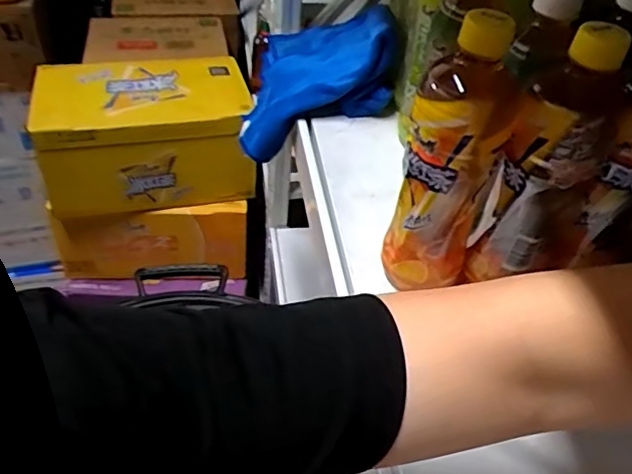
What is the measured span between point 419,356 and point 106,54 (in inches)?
46.63

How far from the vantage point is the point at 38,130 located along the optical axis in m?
0.946

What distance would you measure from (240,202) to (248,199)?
0.71 inches

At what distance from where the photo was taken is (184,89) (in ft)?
3.557

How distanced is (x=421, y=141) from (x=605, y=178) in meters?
0.142

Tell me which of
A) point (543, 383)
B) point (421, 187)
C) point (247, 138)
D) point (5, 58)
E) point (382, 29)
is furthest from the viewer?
point (5, 58)

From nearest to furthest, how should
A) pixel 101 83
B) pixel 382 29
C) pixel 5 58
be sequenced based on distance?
pixel 382 29
pixel 101 83
pixel 5 58

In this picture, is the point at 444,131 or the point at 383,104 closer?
the point at 444,131

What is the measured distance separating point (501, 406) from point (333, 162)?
38.4cm

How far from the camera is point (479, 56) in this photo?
340 millimetres

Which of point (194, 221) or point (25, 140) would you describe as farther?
point (25, 140)

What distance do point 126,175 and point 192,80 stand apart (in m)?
0.233

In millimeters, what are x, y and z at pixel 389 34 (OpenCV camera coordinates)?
(77, -211, 591)

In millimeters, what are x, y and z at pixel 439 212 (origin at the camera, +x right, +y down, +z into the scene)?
(89, -18, 405)

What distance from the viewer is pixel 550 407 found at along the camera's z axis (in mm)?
239

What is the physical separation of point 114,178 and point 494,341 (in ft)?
3.169

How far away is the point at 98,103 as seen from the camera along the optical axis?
1040 mm

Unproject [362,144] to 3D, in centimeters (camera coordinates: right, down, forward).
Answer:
(5.1, -10.1, 61.9)

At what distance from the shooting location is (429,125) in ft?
1.179

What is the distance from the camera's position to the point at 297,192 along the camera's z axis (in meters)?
0.994

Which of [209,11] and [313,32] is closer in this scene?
[313,32]

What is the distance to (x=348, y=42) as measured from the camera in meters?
0.682

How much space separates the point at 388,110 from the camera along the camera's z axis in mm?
643
